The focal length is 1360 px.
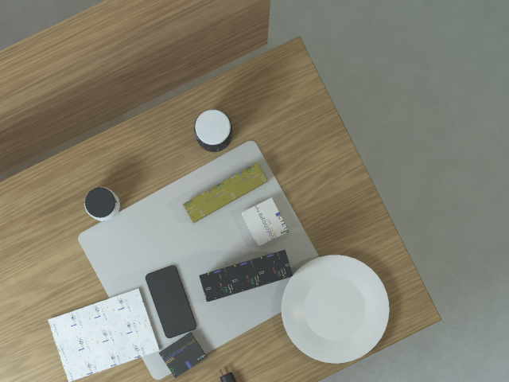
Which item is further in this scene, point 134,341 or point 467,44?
point 467,44

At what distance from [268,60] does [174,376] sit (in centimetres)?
76.3

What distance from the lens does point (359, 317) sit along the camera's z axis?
10.256 ft

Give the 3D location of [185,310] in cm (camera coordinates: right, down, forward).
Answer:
(-15.8, 27.5, 312.1)

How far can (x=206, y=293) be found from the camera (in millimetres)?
2972

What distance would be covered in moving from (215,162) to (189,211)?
5.29 inches

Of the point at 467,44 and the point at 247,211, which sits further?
the point at 467,44

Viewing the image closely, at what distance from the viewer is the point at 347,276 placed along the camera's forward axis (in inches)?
123.27

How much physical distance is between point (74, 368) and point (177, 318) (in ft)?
0.855

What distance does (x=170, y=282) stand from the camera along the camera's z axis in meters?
3.127

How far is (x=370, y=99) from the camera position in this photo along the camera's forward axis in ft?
13.300

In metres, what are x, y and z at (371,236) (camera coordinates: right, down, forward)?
(0.270, 0.106, 3.149)

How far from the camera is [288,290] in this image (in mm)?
3114

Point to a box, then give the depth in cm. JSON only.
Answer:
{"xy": [246, 275], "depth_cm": 297.5}

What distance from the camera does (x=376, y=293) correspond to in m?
3.120

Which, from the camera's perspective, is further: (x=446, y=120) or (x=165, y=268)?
(x=446, y=120)

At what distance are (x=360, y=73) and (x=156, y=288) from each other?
1.224 metres

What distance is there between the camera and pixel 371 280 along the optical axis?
10.240ft
